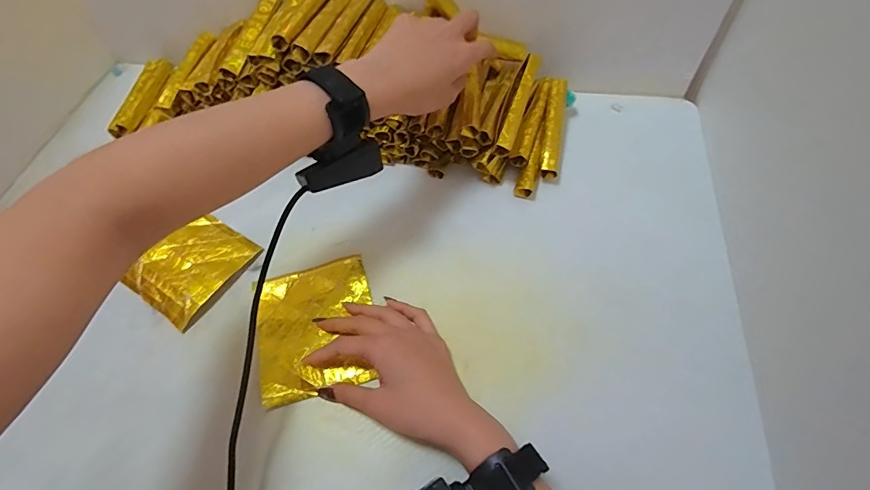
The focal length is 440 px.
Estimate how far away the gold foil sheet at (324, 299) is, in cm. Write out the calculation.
Edge pixels: (359, 255), (264, 407)
Physical span: about 17.1 cm
Span in pixels = sqrt((359 - 264)^2 + (407 - 255)^2) = 179 px
Distance = focal length * physical span / span in pixels = 440 * 17.1 / 179 = 42.0 cm
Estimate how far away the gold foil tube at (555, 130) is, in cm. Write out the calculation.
Edge pixels: (558, 78), (549, 181)
Physical span: about 11.8 cm
Span in pixels = sqrt((558 - 549)^2 + (181 - 78)^2) = 103 px
Distance = focal length * physical span / span in pixels = 440 * 11.8 / 103 = 50.4 cm
